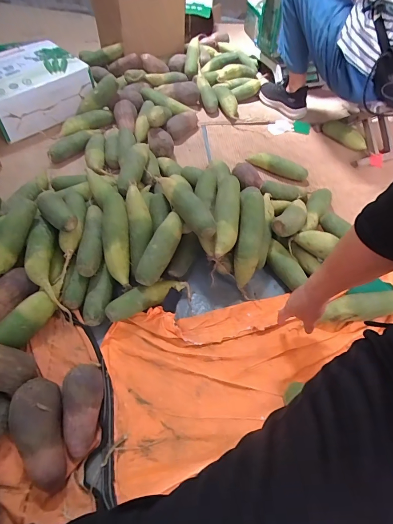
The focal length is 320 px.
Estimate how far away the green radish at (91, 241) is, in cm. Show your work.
Edges: (99, 207), (85, 277)
Actual span ≈ 16.3 cm
Span in pixels = √((99 - 85)² + (277 - 207)²) = 71 px
Depth = focal length × actual span / span in pixels = 320 × 16.3 / 71 = 73.5 cm
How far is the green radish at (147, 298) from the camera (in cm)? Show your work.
Edges: (104, 311), (188, 284)
Actual span ≈ 19.0 cm
Span in pixels = √((188 - 104)² + (311 - 284)²) = 88 px
Depth = focal length × actual span / span in pixels = 320 × 19.0 / 88 = 69.1 cm
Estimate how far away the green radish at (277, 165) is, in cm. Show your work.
Edges: (248, 156), (307, 179)
Actual span ≈ 19.7 cm
Span in pixels = √((307 - 248)² + (179 - 156)²) = 63 px
Depth = focal length × actual span / span in pixels = 320 × 19.7 / 63 = 100.1 cm
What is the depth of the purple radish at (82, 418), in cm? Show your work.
Edges: (82, 364), (82, 460)
Actual span ≈ 16.7 cm
Span in pixels = 460 - 364 = 96 px
Depth = focal length × actual span / span in pixels = 320 × 16.7 / 96 = 55.7 cm
